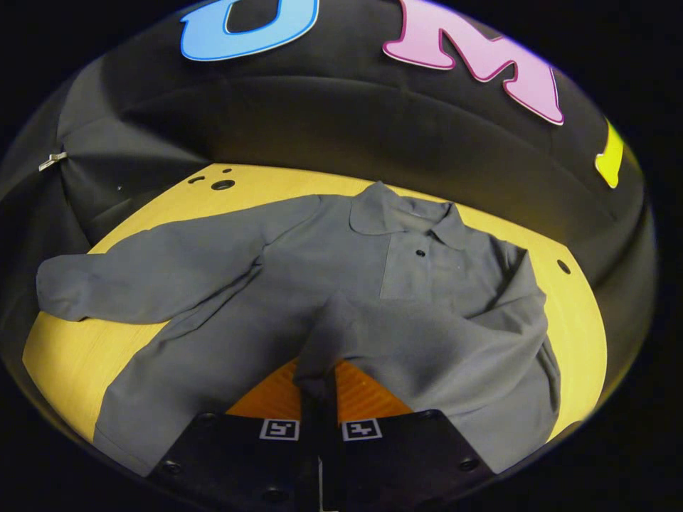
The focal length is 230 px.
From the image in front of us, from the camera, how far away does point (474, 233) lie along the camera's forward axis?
1.253 ft

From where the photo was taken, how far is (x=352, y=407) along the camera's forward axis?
0.076 meters

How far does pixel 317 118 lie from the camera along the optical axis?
0.354m

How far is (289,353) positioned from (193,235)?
0.224 meters

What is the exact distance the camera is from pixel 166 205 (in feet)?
1.148

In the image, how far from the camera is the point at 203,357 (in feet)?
0.540

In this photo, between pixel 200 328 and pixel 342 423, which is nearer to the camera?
pixel 342 423

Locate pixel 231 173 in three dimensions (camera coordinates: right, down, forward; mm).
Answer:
(-251, -223, 460)

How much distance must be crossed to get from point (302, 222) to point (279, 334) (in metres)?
0.203

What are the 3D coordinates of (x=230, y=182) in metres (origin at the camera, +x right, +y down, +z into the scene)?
(-0.235, -0.184, 0.428)

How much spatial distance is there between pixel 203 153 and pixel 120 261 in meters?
0.397

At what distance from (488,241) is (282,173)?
1.500ft

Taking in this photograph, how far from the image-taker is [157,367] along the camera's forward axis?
13.8cm

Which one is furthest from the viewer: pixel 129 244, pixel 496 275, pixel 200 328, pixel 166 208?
pixel 166 208

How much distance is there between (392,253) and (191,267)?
0.265 meters

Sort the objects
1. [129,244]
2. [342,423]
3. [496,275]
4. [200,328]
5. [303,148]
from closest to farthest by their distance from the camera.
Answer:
[342,423], [200,328], [129,244], [496,275], [303,148]

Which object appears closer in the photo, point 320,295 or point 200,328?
point 200,328

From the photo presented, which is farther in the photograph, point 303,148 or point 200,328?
point 303,148

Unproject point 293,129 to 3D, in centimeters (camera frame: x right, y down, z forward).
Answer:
(-8.7, -28.7, 38.4)

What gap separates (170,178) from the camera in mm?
452

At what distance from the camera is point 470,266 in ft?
1.040

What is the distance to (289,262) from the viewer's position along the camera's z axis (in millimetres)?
280

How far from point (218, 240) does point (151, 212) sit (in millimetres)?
230
